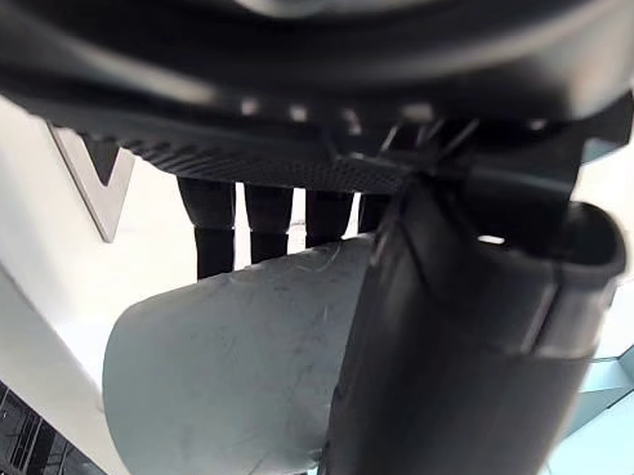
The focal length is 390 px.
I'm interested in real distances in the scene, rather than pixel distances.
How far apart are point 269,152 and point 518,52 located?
0.036 metres

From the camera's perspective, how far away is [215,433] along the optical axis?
9.0cm

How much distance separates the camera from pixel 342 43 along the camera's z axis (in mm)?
47

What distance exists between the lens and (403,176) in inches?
2.51

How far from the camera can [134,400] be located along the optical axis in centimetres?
9.6

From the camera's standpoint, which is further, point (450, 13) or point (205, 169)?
point (205, 169)

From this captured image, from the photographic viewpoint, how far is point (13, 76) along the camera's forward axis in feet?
0.169

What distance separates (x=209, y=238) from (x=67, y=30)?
93 millimetres

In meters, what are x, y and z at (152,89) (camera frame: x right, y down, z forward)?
(-0.020, -0.018, 0.051)

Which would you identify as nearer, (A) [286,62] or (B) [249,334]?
(A) [286,62]

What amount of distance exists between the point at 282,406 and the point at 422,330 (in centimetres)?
5.0

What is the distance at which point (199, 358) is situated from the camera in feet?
0.306

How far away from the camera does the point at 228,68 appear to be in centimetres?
4.9

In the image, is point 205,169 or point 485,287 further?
point 205,169

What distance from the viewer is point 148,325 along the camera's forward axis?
0.337 feet

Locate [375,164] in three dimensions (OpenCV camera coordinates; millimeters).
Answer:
(9, -12, 64)

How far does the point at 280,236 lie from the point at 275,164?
7.3 centimetres

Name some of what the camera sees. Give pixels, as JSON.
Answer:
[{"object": "cup", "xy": [231, 397]}]
